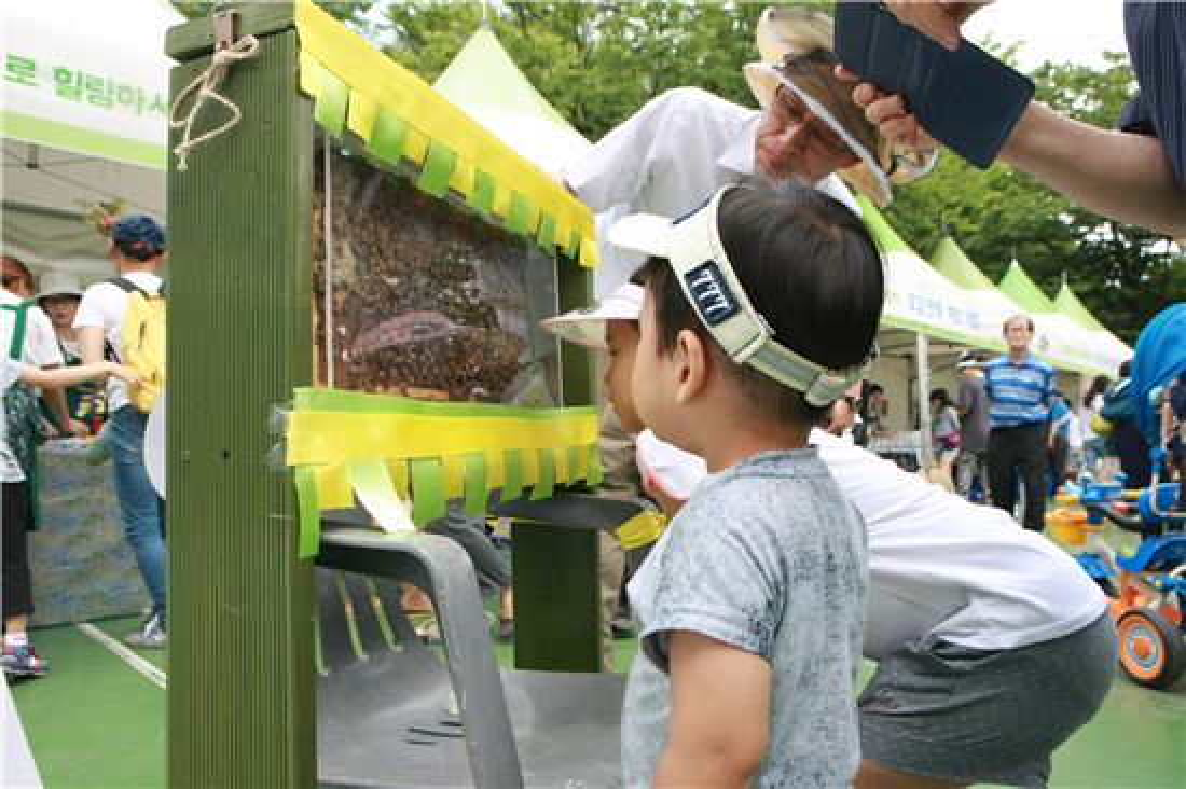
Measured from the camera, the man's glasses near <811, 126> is 1.9 m away.
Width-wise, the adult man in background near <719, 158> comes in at 0.4 m.
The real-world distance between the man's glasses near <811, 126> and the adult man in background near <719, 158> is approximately 0.3 m.
